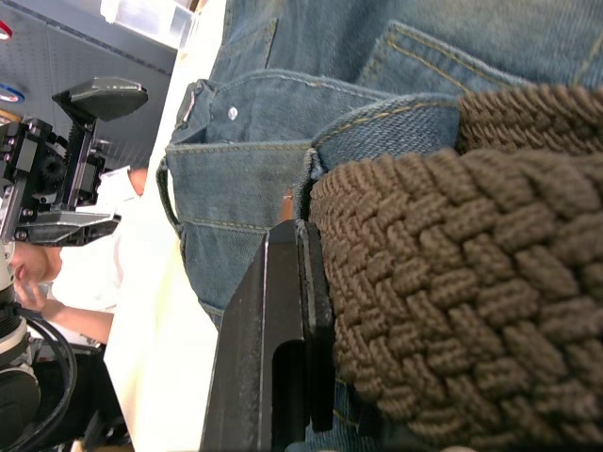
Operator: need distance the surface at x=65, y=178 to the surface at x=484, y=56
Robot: Looks like 25.0 cm.
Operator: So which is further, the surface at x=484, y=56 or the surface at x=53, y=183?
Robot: Farther: the surface at x=53, y=183
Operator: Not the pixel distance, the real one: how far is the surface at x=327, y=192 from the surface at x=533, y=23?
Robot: Roughly 8.3 cm.
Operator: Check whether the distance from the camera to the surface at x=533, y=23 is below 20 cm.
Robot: Yes.
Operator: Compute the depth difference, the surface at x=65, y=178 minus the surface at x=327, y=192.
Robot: It's 16.9 cm deeper.
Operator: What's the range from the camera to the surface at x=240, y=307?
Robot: Roughly 6.7 cm from the viewpoint.
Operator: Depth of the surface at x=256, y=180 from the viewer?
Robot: Maybe 14.7 cm.
